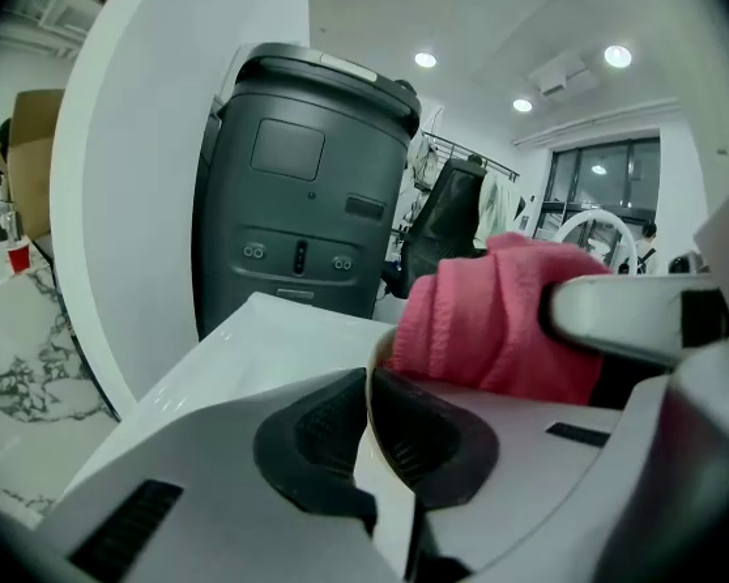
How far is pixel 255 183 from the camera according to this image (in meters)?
0.383

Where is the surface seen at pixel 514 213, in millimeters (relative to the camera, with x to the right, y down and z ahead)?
(595, -300, 634)

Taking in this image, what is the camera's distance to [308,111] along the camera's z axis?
1.127 feet

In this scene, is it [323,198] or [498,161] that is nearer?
[323,198]

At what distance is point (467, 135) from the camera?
4.552m

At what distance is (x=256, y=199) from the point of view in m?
0.400

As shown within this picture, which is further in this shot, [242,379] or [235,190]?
[235,190]

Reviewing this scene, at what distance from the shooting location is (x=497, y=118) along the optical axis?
4025 mm

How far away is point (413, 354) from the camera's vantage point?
83 millimetres

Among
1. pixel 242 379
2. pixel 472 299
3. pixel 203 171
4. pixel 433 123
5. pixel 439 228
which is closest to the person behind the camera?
pixel 472 299

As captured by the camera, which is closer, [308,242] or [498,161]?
[308,242]

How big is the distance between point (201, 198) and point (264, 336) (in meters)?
0.405

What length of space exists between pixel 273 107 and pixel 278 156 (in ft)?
0.392

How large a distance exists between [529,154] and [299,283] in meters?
8.142

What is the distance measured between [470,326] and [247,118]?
0.565 meters

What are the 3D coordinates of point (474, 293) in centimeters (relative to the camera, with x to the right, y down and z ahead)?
(4.6, 0.1, 7.6)

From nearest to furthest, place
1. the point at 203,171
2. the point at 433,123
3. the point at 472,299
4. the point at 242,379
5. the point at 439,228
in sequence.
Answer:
the point at 472,299 → the point at 242,379 → the point at 203,171 → the point at 439,228 → the point at 433,123

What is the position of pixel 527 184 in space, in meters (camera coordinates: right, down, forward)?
(5.489, -3.483, 4.924)

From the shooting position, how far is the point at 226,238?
16.42 inches

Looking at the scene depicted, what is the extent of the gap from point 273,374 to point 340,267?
0.351 meters

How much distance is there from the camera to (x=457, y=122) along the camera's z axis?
4371 mm

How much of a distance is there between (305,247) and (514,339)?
1.598 ft

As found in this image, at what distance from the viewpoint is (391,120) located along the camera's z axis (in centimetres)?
41.8
